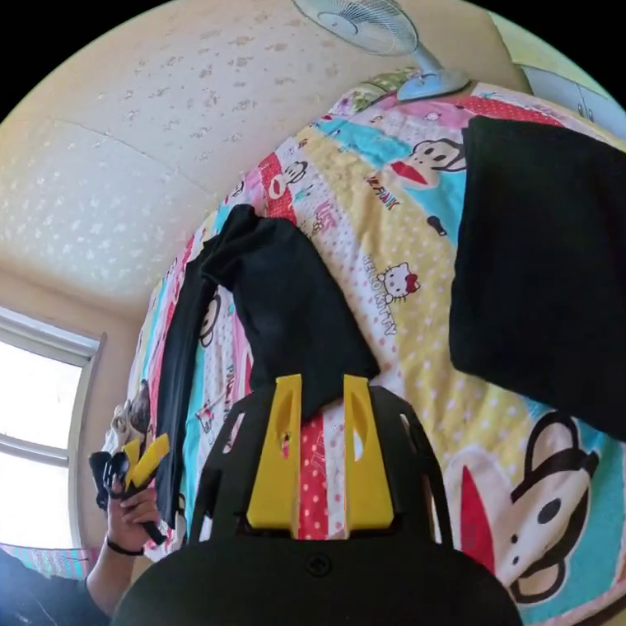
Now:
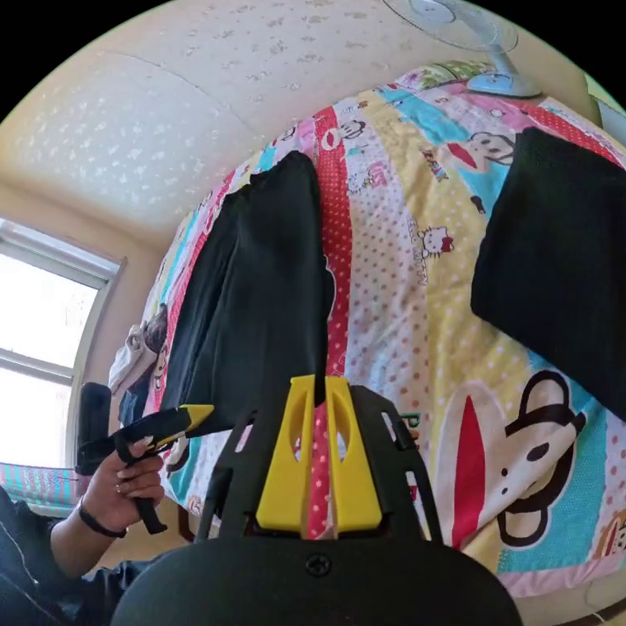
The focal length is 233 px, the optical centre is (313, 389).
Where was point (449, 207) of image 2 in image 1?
[406, 238]
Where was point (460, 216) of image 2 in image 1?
[419, 245]
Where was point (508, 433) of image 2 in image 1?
[514, 499]
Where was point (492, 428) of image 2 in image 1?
[495, 498]
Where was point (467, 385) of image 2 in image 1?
[462, 453]
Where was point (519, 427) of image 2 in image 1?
[526, 489]
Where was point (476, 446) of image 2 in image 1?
[479, 519]
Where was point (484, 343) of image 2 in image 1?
[474, 398]
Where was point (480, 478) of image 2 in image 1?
[488, 552]
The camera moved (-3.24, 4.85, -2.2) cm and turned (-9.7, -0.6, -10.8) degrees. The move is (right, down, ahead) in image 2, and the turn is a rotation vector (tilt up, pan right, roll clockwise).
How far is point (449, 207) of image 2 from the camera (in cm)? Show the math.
In image 1: (406, 238)
Lens distortion: too large to triangulate
Depth by eye ≈ 22.4 cm
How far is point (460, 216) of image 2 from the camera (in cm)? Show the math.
In image 1: (419, 245)
Lens distortion: too large to triangulate
Depth by eye ≈ 21.5 cm
